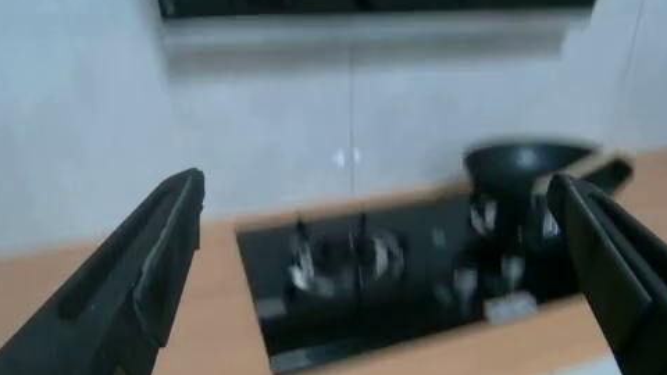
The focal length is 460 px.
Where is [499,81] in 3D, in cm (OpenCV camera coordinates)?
(39.3, -25.2, 107.2)

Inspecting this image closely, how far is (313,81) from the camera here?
98.5 cm

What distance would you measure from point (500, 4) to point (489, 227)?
440mm

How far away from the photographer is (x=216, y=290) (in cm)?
73.8

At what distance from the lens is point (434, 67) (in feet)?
3.304

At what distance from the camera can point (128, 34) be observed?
0.833 meters

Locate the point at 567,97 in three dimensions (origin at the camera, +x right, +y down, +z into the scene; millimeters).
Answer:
(594, -228, 1142)

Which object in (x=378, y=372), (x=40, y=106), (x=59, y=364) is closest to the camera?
(x=59, y=364)

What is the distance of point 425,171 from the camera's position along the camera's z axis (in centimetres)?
114.4

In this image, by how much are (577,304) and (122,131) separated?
0.863m

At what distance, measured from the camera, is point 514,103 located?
111.4 cm

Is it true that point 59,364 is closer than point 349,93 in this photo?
Yes

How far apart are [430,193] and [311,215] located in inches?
10.80

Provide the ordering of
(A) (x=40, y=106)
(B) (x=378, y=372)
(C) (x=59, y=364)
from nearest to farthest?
(C) (x=59, y=364)
(B) (x=378, y=372)
(A) (x=40, y=106)

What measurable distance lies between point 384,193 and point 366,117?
18.3 cm

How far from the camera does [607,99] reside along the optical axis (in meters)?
1.179

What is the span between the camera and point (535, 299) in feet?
2.325

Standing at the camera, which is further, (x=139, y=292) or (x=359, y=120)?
(x=359, y=120)

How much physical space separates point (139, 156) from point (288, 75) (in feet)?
1.127

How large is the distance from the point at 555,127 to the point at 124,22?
102.7cm

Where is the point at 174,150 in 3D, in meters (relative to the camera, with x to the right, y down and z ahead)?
(-0.327, -0.076, 0.949)

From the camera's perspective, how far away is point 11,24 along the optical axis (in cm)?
77.2

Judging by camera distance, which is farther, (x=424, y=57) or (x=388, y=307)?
(x=424, y=57)
